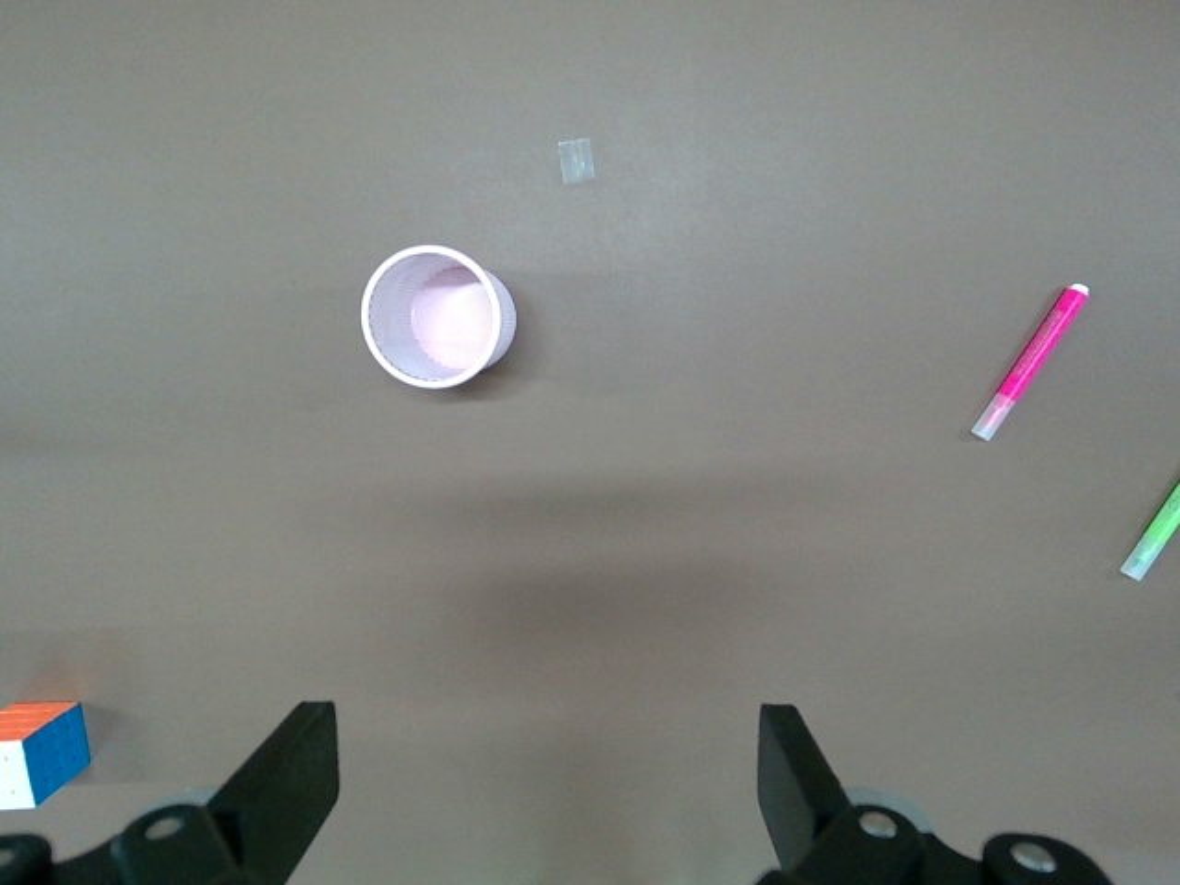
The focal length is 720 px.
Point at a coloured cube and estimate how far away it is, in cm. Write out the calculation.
Pixel: (41, 753)
Edges: (45, 701), (45, 801)
Apparent span = 801 - 701 = 100 px
Physical span ~ 7.9 cm
Depth = focal length * physical span / apparent span = 720 * 7.9 / 100 = 56.9 cm
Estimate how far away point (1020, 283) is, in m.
0.523
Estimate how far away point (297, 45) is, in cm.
50.5
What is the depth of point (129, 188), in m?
0.528
